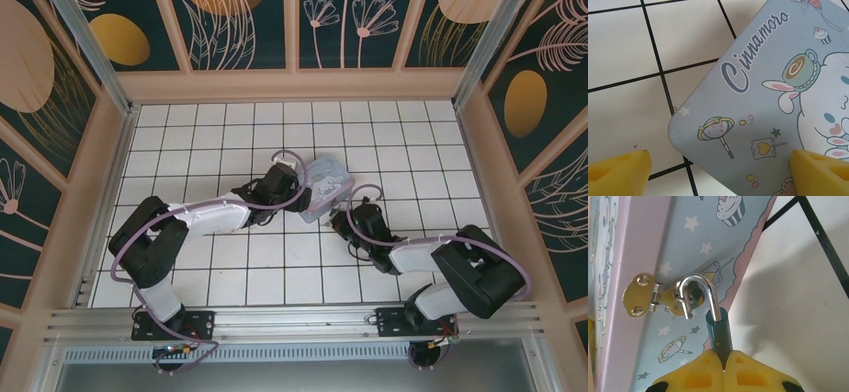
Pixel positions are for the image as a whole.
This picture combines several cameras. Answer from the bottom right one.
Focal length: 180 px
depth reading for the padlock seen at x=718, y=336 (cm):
9.1
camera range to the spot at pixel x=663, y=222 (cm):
7.8
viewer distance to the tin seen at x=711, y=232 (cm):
9.4
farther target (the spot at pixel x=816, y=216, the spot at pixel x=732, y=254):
spot at pixel x=732, y=254
